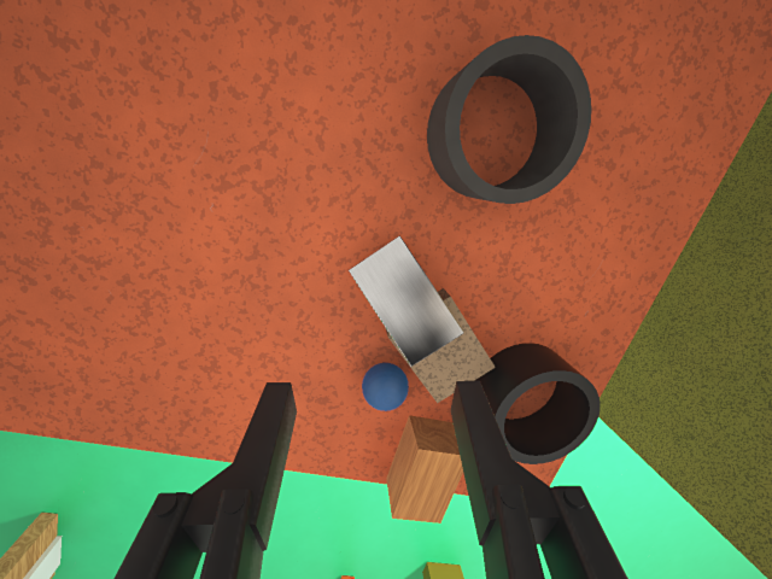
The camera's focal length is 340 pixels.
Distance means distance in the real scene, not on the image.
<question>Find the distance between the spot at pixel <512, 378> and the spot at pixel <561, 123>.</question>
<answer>0.193 m</answer>
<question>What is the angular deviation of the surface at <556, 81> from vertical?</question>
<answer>0°</answer>
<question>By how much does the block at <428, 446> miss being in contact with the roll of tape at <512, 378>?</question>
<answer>0.025 m</answer>
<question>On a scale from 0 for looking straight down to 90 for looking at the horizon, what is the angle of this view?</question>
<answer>20°</answer>
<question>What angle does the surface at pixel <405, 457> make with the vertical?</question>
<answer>0°</answer>
